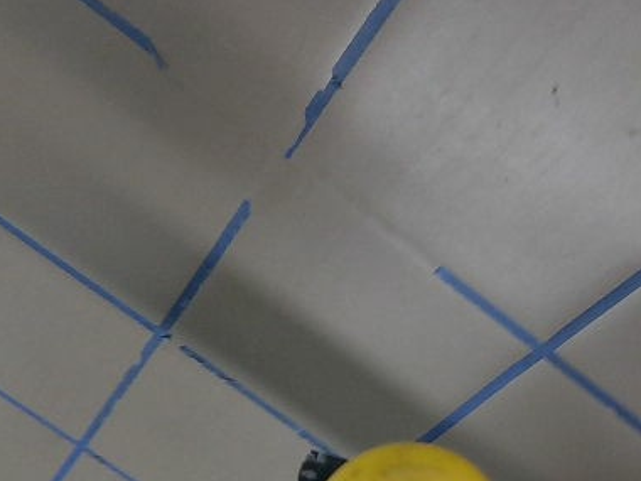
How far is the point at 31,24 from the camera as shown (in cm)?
57.1

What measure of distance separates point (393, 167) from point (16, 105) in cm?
30.0

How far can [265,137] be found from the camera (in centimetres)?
55.7

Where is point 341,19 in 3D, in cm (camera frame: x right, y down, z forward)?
(1.3, -13.5, 49.1)

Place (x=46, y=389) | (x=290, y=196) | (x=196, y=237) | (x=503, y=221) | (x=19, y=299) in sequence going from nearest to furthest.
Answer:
(x=503, y=221) < (x=290, y=196) < (x=196, y=237) < (x=19, y=299) < (x=46, y=389)

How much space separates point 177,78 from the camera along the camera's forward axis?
555 mm

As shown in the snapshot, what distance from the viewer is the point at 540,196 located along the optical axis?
0.511 m

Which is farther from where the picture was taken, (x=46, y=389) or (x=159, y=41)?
(x=46, y=389)

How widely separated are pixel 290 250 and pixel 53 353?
319mm

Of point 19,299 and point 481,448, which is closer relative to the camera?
point 481,448

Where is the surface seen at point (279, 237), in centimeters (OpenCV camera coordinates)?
(-3.2, -0.2, 60.3)

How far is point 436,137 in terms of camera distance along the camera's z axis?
0.513m

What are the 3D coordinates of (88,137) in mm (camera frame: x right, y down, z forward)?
(-176, -78, 611)

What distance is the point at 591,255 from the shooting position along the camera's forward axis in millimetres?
522

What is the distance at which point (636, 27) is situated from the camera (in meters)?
0.435

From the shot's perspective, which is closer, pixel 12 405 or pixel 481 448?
pixel 481 448

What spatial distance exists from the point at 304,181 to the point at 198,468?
392 mm

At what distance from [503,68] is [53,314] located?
19.19 inches

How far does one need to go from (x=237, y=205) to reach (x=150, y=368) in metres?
0.231

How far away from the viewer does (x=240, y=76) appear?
21.14 inches

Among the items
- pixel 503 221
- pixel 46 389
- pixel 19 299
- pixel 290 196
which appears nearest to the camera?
pixel 503 221

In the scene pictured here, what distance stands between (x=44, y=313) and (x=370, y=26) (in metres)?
0.442

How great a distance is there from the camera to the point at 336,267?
60.1 centimetres
